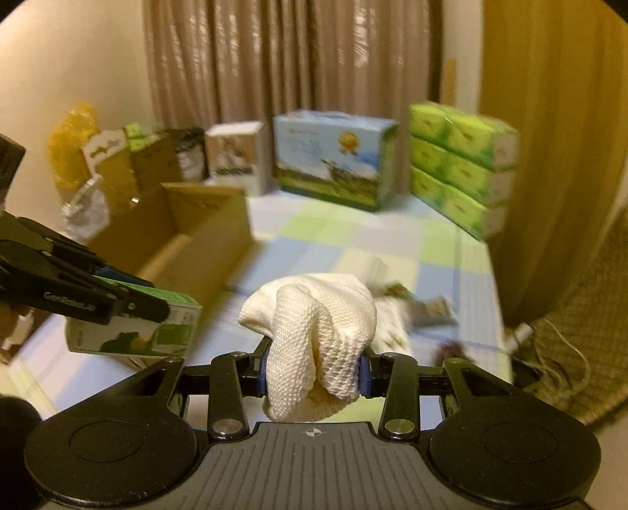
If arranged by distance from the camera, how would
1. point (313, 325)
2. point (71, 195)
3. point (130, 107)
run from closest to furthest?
point (313, 325) < point (71, 195) < point (130, 107)

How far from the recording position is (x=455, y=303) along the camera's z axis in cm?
44.1

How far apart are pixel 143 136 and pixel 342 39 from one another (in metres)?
1.150

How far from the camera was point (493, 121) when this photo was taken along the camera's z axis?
44.7 cm

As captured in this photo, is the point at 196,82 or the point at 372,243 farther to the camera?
the point at 196,82

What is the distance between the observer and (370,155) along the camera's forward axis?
0.585 m

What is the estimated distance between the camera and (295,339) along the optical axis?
102 mm

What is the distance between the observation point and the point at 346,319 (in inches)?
4.65

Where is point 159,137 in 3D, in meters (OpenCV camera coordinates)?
(-0.785, -0.688, 1.255)

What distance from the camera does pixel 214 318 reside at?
1.435 ft

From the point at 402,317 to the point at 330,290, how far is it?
301 millimetres

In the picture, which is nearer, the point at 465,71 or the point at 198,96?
the point at 465,71

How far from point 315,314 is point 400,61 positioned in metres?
1.542

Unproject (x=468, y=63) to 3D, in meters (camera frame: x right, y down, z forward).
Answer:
(0.426, -0.570, 0.570)

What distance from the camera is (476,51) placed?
47.5cm

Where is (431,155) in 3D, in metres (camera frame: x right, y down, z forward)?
(0.281, -0.273, 0.614)

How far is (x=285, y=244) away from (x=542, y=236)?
722 millimetres

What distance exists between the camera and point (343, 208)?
690 mm

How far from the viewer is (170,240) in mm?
609

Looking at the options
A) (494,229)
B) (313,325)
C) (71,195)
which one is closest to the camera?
(313,325)

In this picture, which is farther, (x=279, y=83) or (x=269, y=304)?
(x=279, y=83)

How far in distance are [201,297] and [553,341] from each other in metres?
0.955

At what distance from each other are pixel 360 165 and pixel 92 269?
0.557 m
